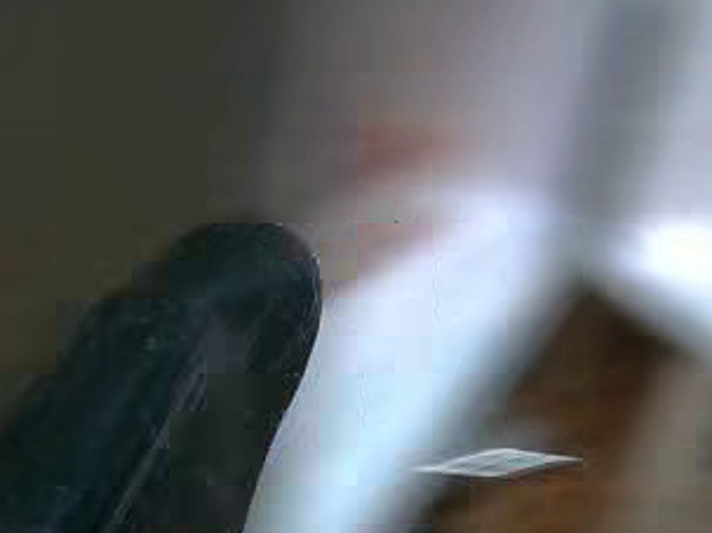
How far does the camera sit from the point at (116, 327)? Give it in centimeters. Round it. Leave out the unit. 8
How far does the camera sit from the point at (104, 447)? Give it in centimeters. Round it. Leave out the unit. 7
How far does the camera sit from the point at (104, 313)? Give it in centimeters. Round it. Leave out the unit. 8
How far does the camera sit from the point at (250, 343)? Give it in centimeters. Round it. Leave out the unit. 8
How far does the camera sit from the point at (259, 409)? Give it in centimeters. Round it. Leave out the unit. 9
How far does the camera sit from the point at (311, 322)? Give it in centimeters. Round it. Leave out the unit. 11
